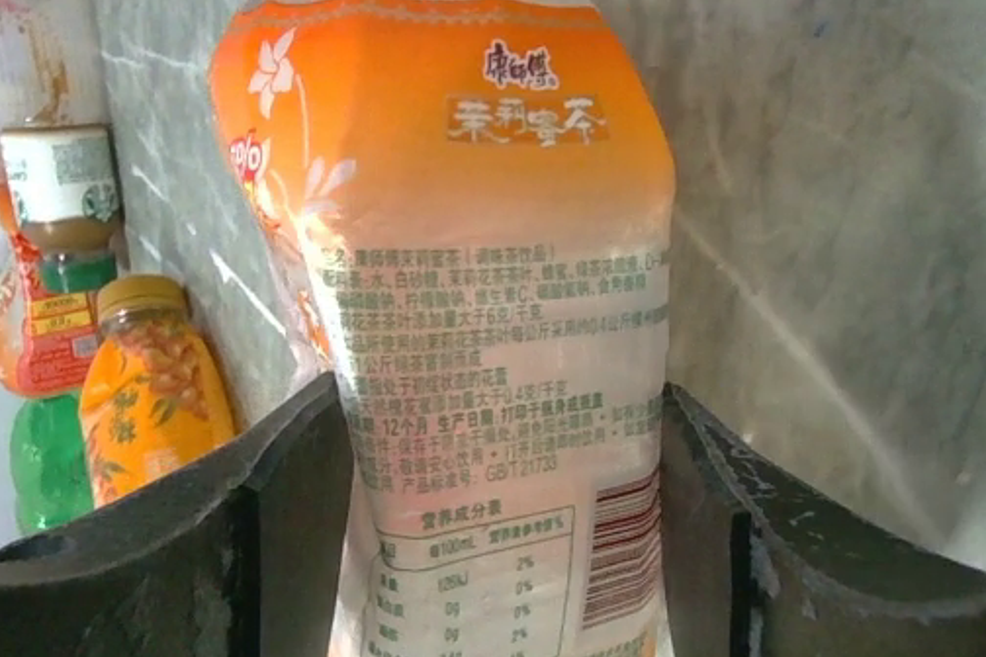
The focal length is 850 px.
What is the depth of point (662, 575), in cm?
14.4
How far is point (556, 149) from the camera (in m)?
0.120
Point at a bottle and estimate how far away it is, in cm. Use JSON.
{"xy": [447, 147], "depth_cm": 11.5}
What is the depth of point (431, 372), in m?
0.118
